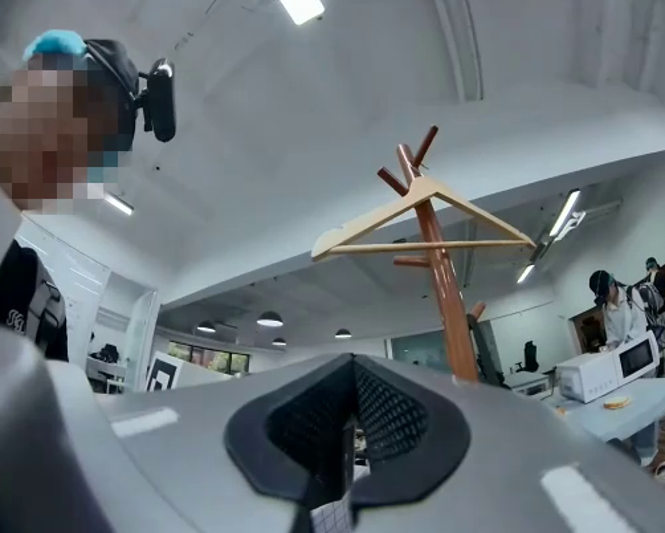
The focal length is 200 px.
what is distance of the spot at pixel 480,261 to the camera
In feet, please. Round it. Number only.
13
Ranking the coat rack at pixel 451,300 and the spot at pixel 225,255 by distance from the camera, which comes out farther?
spot at pixel 225,255
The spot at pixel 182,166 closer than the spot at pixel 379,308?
Yes.
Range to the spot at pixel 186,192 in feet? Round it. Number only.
9
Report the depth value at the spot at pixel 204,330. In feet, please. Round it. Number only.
17
